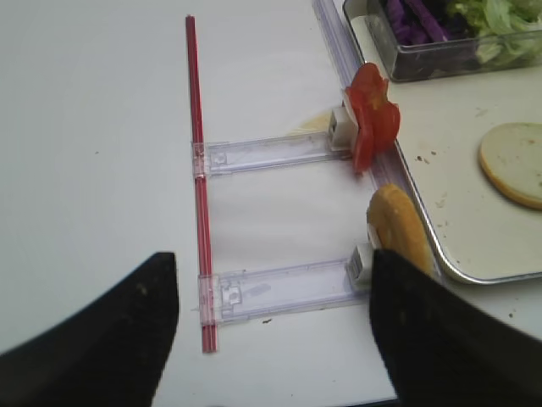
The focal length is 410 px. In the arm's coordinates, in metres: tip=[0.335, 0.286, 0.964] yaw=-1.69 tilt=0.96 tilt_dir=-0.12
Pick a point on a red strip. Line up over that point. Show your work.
Red strip: pixel (201, 208)
Going straight down, the gripper lands at: (272, 382)
Gap right in the image ~ -0.057 m
Gap up in the image ~ 0.130 m
Image right, in the arm's axes = (cos(yaw), sin(yaw)) = (cos(-1.69), sin(-1.69)) = (-0.119, -0.993)
Image up, in the arm's axes = (-sin(yaw), cos(yaw)) = (0.993, -0.119)
Move = gap right * image right + gap up * image up = -0.057 * (-0.119, -0.993) + 0.130 * (0.993, -0.119) = (0.136, 0.041) m
Target = tip + move = (0.335, 0.286) + (0.136, 0.041) = (0.471, 0.327) m
Distance to move = sqrt(0.136**2 + 0.041**2) = 0.142 m
Already lined up (within 0.02 m)? 0.142 >= 0.02, so no
